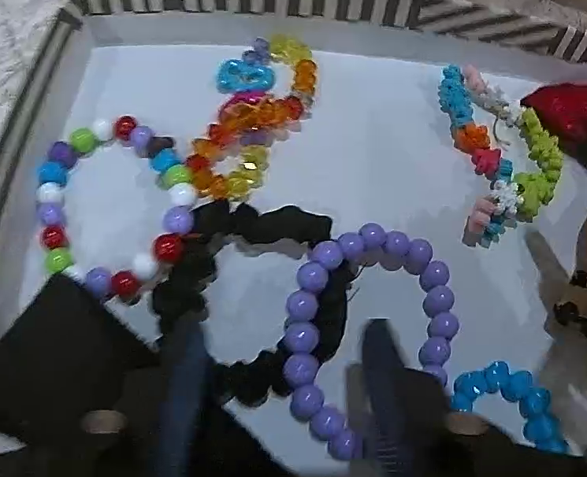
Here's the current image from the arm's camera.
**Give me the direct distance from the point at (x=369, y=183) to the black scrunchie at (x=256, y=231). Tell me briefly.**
Around 1.9 inches, point to point.

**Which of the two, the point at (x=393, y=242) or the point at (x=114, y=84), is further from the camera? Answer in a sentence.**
The point at (x=114, y=84) is deeper.

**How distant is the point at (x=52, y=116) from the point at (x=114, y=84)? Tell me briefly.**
1.3 inches or so.

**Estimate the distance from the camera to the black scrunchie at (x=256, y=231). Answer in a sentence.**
Its depth is about 6.2 inches.

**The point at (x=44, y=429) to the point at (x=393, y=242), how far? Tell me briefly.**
Close to 4.7 inches.

